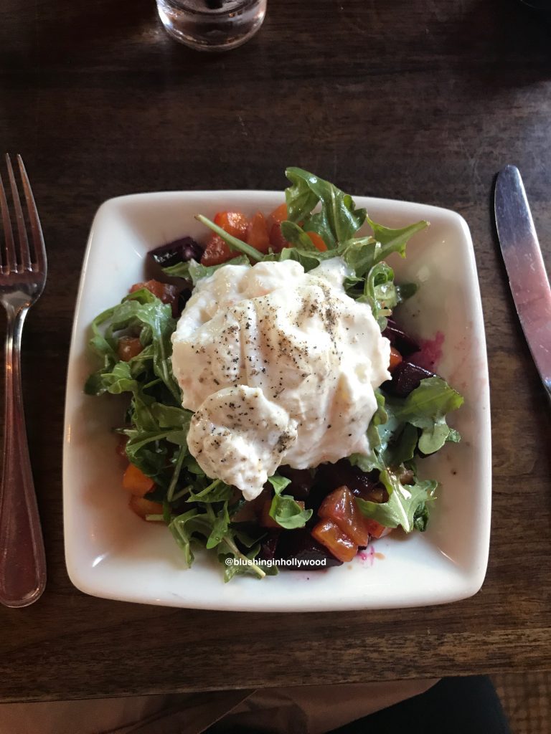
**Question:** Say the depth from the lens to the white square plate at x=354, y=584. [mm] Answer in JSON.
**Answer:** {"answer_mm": 345}

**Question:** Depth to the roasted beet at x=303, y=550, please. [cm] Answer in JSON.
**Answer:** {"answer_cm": 35.1}

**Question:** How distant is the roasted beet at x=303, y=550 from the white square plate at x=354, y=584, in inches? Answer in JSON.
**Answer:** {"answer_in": 0.9}

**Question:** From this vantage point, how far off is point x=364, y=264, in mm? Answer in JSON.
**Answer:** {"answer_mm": 364}

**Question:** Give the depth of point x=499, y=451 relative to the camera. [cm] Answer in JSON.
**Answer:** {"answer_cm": 40.4}

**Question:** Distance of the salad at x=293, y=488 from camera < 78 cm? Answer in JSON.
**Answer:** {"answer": true}

